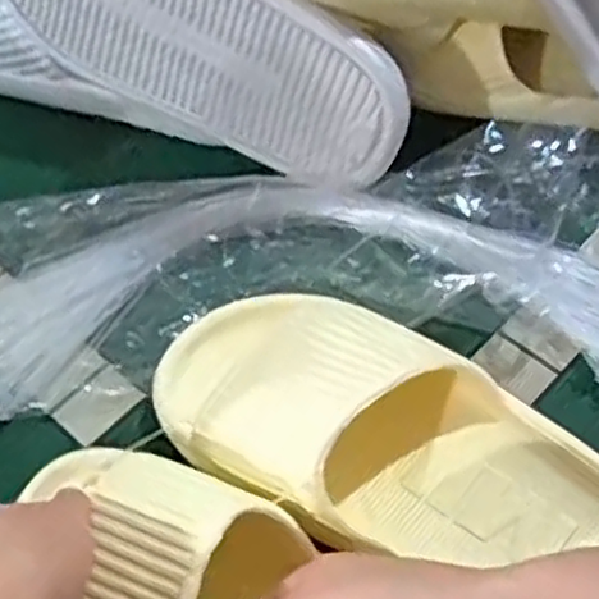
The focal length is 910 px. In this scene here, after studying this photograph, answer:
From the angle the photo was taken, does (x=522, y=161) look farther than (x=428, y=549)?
Yes

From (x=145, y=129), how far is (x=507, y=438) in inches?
11.55

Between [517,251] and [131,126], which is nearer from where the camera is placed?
[517,251]

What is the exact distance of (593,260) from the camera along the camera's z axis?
0.459m

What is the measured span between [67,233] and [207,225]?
0.087 meters

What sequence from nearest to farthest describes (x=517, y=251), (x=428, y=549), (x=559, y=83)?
(x=428, y=549)
(x=517, y=251)
(x=559, y=83)

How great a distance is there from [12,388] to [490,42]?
312 millimetres

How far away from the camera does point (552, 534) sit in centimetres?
37.1

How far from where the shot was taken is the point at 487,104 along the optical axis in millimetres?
523

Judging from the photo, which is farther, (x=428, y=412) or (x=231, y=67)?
(x=231, y=67)

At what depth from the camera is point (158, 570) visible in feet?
1.129

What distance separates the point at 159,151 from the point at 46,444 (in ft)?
0.600

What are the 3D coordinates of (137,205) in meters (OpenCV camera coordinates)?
(-0.086, -0.050, 0.518)

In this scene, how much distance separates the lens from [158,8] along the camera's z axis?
50.6 centimetres

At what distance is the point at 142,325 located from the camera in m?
0.485

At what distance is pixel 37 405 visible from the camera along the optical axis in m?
0.474

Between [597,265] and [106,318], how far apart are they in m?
0.254

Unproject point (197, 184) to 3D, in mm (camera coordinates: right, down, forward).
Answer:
(-53, -60, 511)

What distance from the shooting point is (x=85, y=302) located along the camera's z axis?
0.493 m

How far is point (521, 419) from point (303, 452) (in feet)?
0.336

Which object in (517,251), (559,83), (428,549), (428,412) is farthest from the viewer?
(559,83)

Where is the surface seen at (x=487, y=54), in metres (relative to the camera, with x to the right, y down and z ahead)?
(0.105, -0.134, 0.510)

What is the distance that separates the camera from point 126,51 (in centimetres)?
52.6
